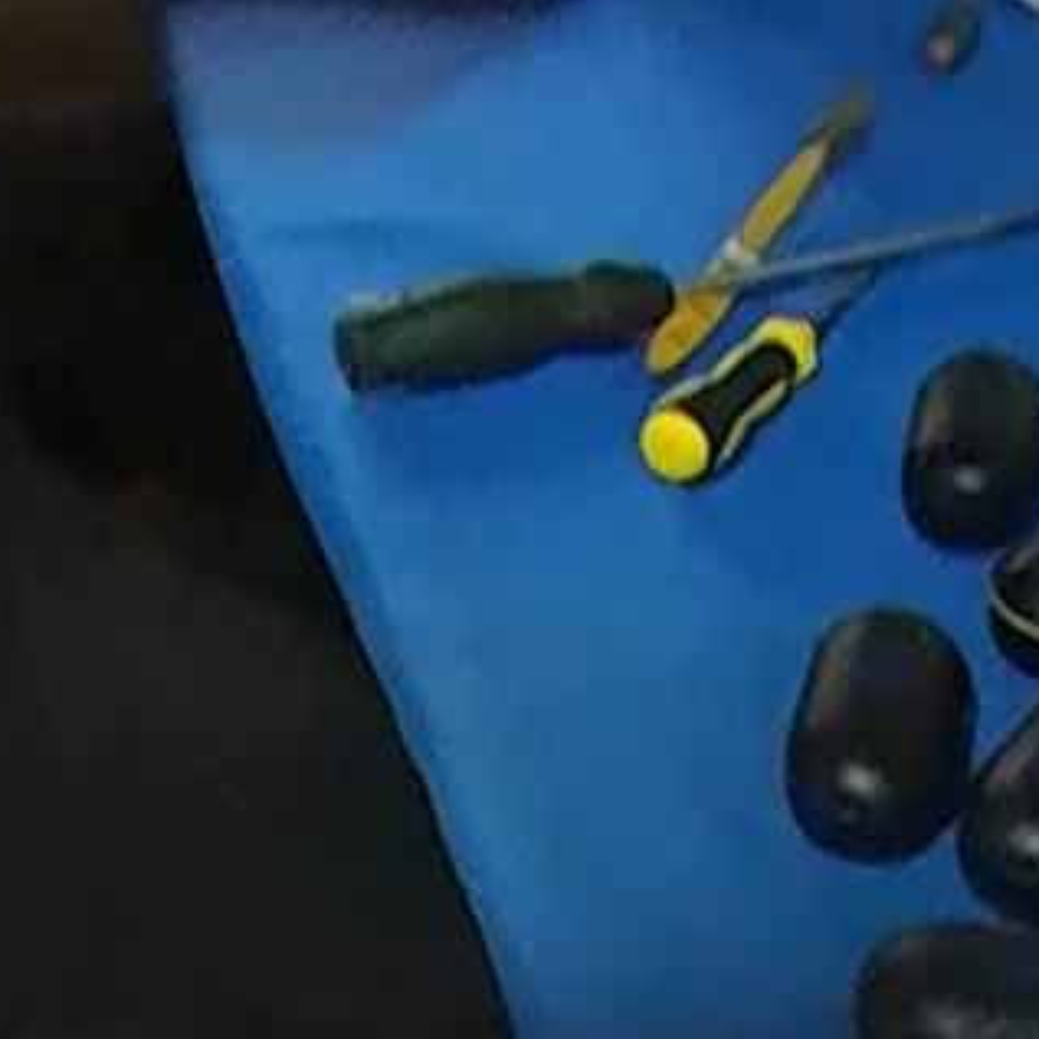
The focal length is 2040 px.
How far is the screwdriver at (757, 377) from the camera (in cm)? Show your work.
Edge pixels: (637, 452), (879, 274)
True size across the view: about 9.1 cm
Size in pixels = sqrt((879 - 637)^2 + (452 - 274)^2) = 300 px
Distance = focal length * true size / size in pixels = 2040 * 9.1 / 300 = 61.9 cm
